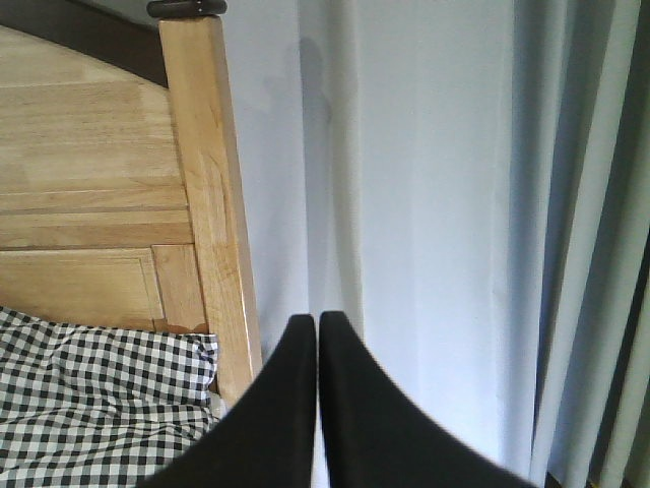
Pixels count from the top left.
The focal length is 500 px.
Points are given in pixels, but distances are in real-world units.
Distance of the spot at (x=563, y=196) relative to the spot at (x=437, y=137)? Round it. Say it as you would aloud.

twenty-seven centimetres

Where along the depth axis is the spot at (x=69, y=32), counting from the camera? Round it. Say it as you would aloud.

sixty-two centimetres

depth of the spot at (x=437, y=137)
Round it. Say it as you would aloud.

seventy-four centimetres

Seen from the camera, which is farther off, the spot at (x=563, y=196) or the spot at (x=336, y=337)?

the spot at (x=563, y=196)

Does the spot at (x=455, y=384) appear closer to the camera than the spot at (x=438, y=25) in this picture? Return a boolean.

false

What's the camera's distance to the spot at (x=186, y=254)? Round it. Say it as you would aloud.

seventy-two centimetres

